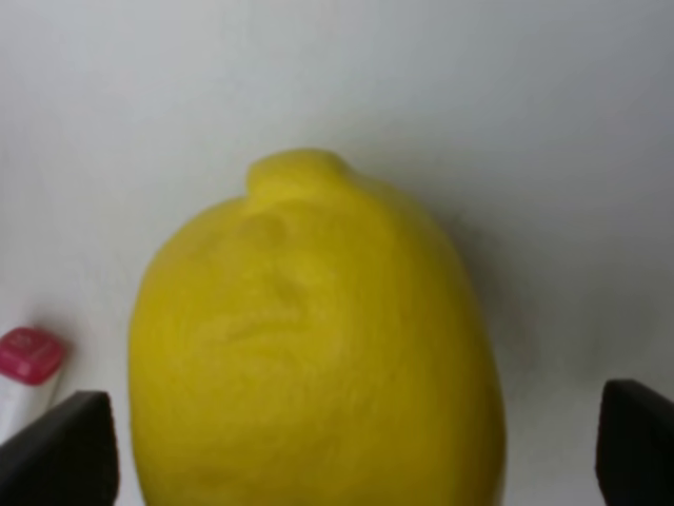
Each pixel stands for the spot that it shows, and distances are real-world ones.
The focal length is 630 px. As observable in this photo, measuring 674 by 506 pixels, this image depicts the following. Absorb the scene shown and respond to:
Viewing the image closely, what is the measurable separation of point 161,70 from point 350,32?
38 mm

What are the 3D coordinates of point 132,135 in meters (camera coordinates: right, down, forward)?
(-0.042, -0.025, 0.131)

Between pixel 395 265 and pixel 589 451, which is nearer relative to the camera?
pixel 395 265

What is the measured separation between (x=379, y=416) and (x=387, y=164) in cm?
6.1

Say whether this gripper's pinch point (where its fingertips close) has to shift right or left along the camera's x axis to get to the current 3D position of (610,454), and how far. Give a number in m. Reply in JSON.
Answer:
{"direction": "right", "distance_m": 0.044}

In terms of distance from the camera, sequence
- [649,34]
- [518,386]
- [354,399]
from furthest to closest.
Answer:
[518,386] → [649,34] → [354,399]

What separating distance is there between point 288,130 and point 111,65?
0.037 metres

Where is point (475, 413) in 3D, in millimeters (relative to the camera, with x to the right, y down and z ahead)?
(19, 21, 87)

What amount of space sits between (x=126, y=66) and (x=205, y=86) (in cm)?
1.6

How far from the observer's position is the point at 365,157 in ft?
0.424

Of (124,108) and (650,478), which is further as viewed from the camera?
(124,108)

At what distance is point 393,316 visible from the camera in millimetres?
83

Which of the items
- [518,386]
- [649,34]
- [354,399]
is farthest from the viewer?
[518,386]

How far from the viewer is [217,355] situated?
0.274ft

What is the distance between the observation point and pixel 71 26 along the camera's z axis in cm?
12.5

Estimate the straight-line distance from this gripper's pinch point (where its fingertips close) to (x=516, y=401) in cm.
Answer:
4.5

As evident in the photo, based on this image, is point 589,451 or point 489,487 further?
point 589,451

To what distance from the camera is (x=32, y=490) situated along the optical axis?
0.091 metres

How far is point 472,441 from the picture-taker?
87 millimetres

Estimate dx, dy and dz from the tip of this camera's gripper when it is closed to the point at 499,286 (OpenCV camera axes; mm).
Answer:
(31, -24, 17)

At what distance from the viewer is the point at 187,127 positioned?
0.129 meters

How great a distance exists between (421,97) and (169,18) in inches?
2.01

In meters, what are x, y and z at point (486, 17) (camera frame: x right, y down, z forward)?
(0.028, -0.045, 0.119)

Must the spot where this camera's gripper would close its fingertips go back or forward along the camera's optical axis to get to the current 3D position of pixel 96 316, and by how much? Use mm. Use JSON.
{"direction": "forward", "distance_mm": 24}

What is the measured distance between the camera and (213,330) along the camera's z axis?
0.084m

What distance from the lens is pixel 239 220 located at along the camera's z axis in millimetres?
92

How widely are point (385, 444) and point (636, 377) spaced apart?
84mm
